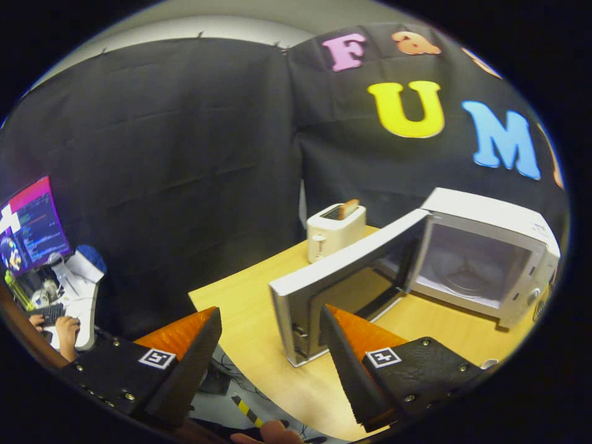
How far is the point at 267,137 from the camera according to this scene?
0.92m

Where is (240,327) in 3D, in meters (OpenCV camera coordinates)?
(-0.126, 0.289, 0.406)

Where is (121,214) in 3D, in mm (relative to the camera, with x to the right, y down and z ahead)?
(-692, -46, 589)

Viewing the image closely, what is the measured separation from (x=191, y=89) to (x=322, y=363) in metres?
1.15

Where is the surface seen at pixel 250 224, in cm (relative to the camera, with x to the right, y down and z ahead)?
(-22.5, 1.1, 98.8)

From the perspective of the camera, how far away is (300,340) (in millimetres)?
233

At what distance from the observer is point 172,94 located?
1.870 feet

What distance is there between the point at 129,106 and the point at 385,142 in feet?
3.63

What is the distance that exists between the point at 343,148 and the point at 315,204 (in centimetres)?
42.6

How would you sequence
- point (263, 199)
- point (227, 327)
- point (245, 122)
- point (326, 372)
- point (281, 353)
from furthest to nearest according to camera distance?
point (263, 199) > point (245, 122) > point (227, 327) > point (281, 353) > point (326, 372)

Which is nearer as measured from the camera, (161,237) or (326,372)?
(326,372)

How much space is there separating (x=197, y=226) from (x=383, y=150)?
914 mm

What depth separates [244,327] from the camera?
40.6 centimetres

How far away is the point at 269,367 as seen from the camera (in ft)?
0.95

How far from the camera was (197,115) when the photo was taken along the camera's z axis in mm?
679

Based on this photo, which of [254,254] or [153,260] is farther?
[254,254]

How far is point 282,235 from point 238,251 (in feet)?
0.89

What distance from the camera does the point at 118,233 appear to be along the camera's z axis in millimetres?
593

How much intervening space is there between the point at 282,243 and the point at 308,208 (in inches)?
11.93

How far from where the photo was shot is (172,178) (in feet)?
2.29

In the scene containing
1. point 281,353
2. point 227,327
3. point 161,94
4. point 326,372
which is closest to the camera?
point 326,372

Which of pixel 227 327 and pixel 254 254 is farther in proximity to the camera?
pixel 254 254

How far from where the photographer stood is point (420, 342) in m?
0.07
